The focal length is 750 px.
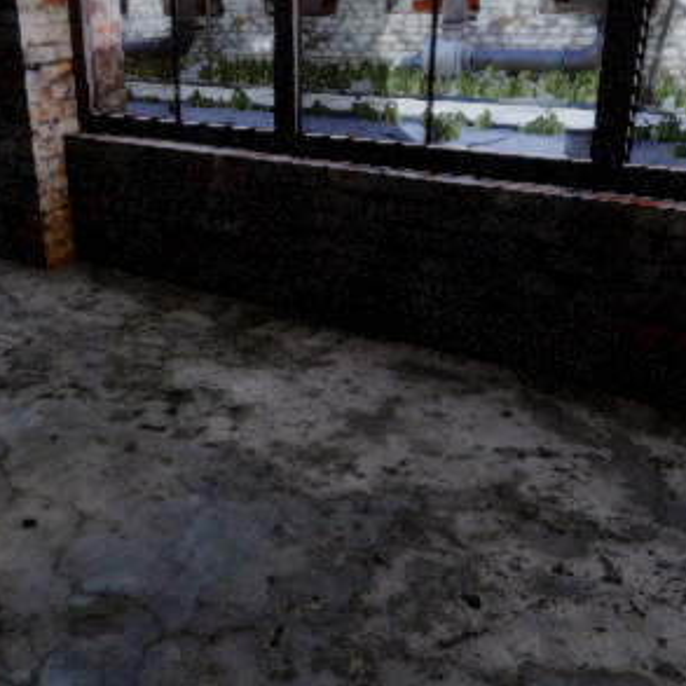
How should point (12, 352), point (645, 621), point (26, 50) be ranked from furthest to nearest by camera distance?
point (26, 50), point (12, 352), point (645, 621)

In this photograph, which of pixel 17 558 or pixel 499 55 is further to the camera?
pixel 499 55

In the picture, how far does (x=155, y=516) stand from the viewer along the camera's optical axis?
2.14 meters

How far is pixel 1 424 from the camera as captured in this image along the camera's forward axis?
2.50 m

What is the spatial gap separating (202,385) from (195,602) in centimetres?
105

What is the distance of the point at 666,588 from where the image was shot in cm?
204

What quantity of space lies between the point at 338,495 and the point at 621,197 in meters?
1.38

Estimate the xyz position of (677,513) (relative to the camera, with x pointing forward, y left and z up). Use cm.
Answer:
(230, -89, -44)

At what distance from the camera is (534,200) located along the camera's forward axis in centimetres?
271

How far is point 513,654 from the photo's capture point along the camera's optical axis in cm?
183

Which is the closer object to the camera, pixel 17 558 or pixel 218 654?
pixel 218 654

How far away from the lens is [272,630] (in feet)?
5.99

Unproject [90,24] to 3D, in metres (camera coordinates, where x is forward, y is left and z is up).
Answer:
(3.51, 1.30, 1.63)

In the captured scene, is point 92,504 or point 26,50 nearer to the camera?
point 92,504

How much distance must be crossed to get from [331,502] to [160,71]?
73.5 feet

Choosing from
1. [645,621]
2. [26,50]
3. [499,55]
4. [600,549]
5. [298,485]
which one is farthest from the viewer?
[499,55]

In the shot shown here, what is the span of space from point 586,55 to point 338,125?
8.21m

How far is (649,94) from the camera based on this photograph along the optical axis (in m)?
16.1

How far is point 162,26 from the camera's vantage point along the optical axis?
1020 inches

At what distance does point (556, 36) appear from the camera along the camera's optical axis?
20.4m

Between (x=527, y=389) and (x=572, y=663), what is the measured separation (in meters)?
1.20

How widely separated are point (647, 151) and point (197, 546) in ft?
40.1

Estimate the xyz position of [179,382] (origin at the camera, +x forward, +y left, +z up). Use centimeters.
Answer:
(281, 63, -14)
